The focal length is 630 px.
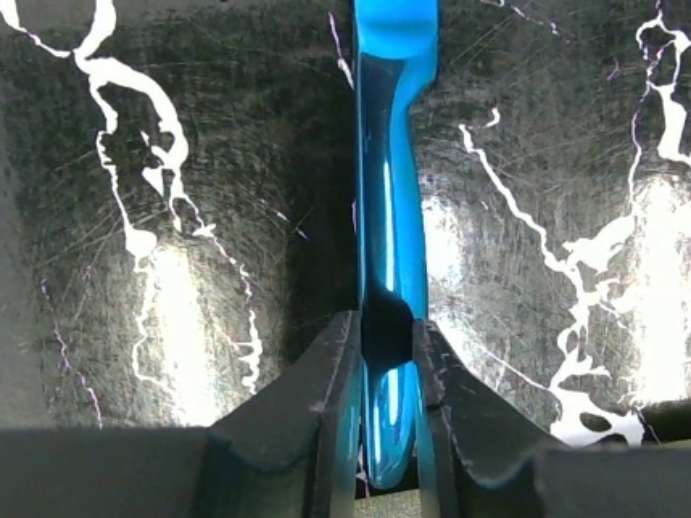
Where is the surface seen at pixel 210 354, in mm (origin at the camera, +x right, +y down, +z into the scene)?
(-33, 24, 158)

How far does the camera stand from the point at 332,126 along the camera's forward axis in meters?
0.146

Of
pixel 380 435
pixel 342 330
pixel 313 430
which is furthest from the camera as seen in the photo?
pixel 380 435

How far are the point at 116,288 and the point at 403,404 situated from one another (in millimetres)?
74

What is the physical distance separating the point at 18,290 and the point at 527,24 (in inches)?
5.26

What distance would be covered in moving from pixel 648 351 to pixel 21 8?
0.171 meters

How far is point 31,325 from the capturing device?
154 mm

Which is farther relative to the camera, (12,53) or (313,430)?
(12,53)

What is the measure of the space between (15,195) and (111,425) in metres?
0.060

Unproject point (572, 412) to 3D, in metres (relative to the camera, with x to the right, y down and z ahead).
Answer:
(0.062, 0.042, 0.166)

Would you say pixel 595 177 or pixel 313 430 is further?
pixel 595 177

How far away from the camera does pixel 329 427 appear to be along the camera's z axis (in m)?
0.085

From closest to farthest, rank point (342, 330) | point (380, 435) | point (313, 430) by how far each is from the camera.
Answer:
point (313, 430) < point (342, 330) < point (380, 435)

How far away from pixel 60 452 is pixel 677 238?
6.23 inches

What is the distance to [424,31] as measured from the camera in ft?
0.458

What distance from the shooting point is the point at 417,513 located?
0.155 metres

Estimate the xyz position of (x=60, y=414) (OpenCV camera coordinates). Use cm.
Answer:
(-7.0, 3.8, 16.0)

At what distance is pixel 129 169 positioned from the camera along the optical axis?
146 mm

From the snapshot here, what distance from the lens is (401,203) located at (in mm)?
148

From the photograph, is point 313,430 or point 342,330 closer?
point 313,430

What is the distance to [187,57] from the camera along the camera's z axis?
14.1 centimetres

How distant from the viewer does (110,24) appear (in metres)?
0.139

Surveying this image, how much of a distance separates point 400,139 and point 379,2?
0.030m
